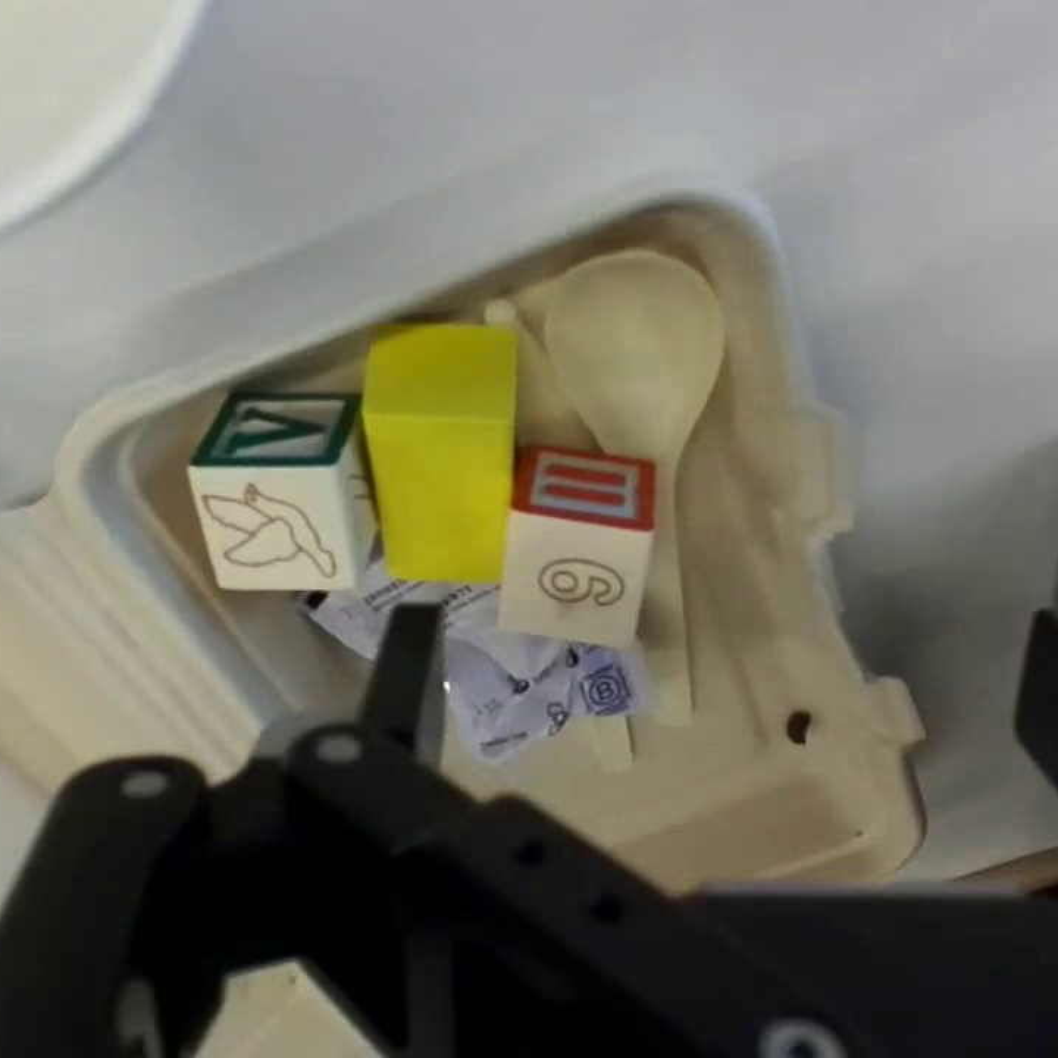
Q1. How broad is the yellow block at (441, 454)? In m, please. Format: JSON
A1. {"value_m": 0.029}

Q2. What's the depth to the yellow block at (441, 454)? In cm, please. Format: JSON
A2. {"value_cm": 21.6}

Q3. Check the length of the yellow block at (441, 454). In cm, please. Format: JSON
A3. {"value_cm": 5.6}

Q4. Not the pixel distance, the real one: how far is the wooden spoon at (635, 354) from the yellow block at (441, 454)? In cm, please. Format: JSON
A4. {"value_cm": 4.6}

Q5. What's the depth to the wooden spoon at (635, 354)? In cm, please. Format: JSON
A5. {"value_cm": 22.5}

